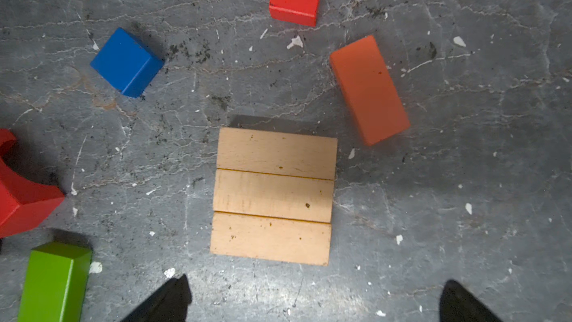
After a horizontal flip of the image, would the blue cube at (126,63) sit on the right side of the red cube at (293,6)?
yes
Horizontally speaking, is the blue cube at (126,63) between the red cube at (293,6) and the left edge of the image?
yes
